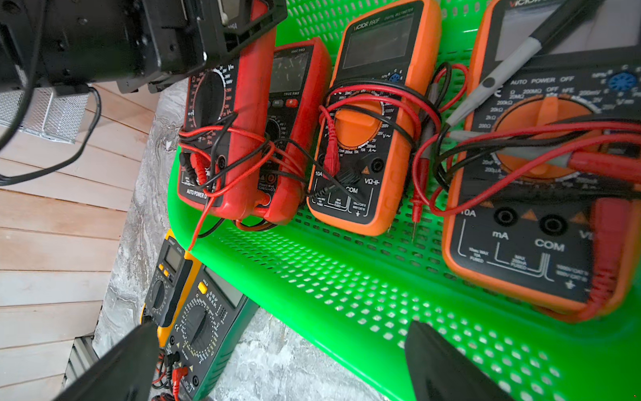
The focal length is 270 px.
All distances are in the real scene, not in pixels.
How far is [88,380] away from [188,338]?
28.8 centimetres

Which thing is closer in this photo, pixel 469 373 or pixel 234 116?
pixel 469 373

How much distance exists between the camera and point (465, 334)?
6.68 inches

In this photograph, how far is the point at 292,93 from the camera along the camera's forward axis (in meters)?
0.253

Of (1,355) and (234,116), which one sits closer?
(234,116)

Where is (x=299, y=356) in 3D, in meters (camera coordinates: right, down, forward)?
(-0.023, 0.139, 0.266)

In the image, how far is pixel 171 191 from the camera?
0.853ft

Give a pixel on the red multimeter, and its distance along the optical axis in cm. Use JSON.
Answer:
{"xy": [248, 123], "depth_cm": 17.9}

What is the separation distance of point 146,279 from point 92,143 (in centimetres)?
31.7

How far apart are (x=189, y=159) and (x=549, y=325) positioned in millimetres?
258

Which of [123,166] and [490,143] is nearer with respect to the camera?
[490,143]

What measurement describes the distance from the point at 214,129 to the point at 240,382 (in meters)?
0.259

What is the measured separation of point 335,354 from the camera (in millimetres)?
144

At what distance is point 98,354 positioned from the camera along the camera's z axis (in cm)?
47.9

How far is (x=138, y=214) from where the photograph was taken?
19.60 inches

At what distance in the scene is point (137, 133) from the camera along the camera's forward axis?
581 mm

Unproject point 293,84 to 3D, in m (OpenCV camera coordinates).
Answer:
(-0.028, -0.106, 0.256)

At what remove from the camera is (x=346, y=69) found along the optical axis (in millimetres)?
237
